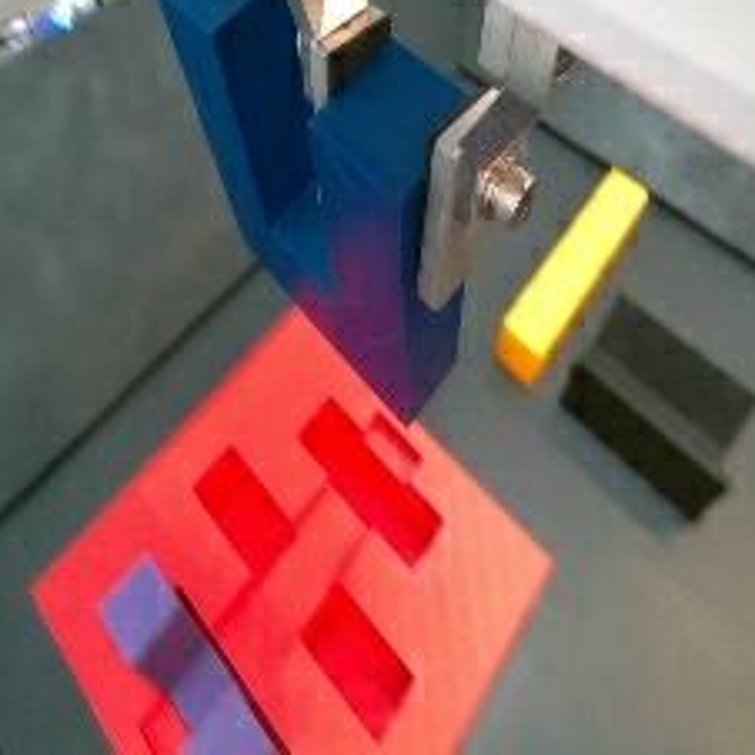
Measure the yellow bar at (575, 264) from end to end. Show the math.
True size ≈ 20.1 cm
Opposite edges: (509, 365), (631, 182)
Size in pixels = √((631 - 509)² + (365 - 182)²) = 220 px
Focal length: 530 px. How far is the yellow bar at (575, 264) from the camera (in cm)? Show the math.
Depth = focal length · true size / size in pixels = 530 · 20.1 / 220 = 48.4 cm
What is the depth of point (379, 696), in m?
0.334
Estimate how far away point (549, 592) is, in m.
0.373
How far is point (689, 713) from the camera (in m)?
0.338
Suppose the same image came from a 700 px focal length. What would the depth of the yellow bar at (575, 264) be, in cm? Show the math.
Depth = focal length · true size / size in pixels = 700 · 20.1 / 220 = 64.0 cm
